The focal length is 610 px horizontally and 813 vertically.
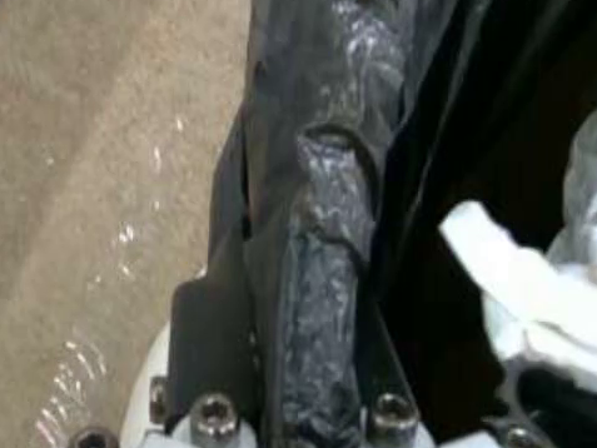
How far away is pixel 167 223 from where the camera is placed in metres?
0.58

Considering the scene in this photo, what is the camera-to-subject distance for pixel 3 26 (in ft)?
1.96

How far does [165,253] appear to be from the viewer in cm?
56.3

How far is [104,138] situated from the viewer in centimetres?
58.7

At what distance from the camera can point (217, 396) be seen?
0.10 metres

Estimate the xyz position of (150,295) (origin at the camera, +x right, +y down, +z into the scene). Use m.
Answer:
(-0.135, 0.049, 0.543)

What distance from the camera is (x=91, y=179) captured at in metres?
0.57

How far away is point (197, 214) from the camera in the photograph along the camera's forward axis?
0.59m

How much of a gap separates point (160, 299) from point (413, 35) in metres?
0.45

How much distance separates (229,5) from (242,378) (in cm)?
64.9

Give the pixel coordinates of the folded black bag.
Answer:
(346, 73)

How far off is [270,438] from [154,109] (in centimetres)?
55.7

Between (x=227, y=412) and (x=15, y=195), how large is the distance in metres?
0.50

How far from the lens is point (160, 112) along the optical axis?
622 millimetres

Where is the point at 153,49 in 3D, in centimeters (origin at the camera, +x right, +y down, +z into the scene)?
(-15.7, -14.1, 65.1)
